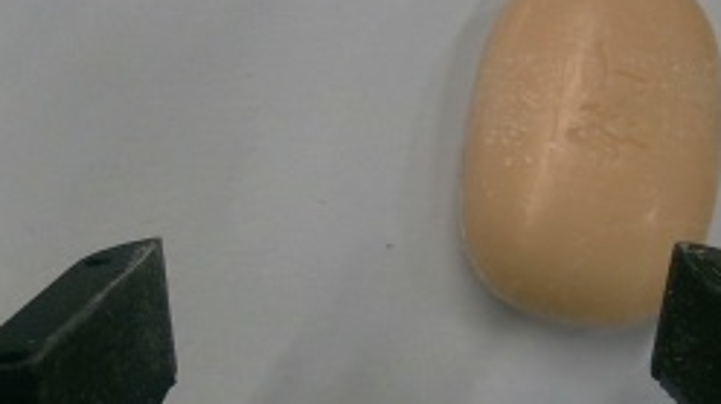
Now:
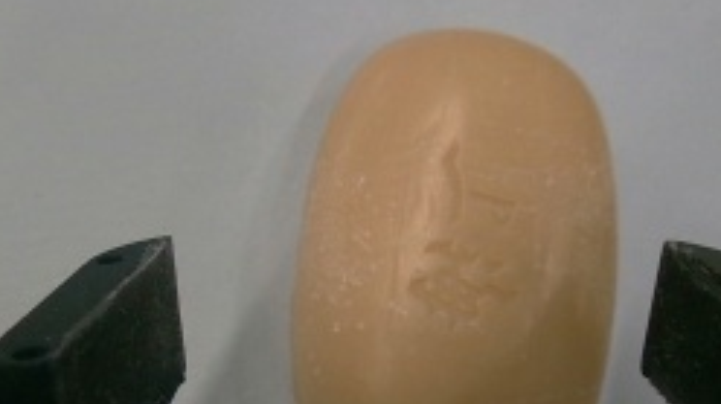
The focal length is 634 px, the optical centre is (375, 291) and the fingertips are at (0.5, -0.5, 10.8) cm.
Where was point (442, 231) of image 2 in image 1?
[592, 96]
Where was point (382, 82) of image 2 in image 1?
out of view
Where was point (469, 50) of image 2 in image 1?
out of view
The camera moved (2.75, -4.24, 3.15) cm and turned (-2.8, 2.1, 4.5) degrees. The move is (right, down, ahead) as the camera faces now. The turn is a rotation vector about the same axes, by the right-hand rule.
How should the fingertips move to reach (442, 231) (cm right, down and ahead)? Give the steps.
Match in image 1: (592, 96)
Lens distortion: small
Without the rotation = (592, 96) rotated by (2.8, -2.1, -4.5) degrees = (553, 48)
Disparity in y = 48 - 231 = -183 px
Pixels from centre = 48 - 291 = -243 px
Depth = (focal length * move down - pixels from centre * move ahead) / disparity = (634 * (-4.24) - (-243) * 3.15) / (-183) = (-2688.16 - (-765.45)) / (-183) = -1922.71 / (-183) = 10.5 cm
Right of the camera = (x - centre x) * depth / focal length = (442 - 375) * 10.5 / 634 = 1.1 cm
Down from the camera = (y - centre y) * depth / focal length = (231 - 291) * 10.5 / 634 = -1.0 cm
Offset = (right, down, depth) - fingertips = (1.1, -1.0, 10.5) - (0.5, -0.5, 10.8) = (0.6, -0.5, -0.3) cm
Between the fingers? yes
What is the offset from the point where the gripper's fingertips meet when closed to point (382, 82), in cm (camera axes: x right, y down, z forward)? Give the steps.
Match in image 1: out of view, so can't triangulate
Depth: about 11.4 cm
Right of the camera = (x - centre x) * depth / focal length = (382 - 375) * 11.4 / 634 = 0.1 cm
Down from the camera = (y - centre y) * depth / focal length = (82 - 291) * 11.4 / 634 = -3.8 cm
Offset = (right, down, depth) - fingertips = (0.1, -3.8, 11.4) - (0.5, -0.5, 10.8) = (-0.4, -3.3, 0.6) cm
Between the fingers? no
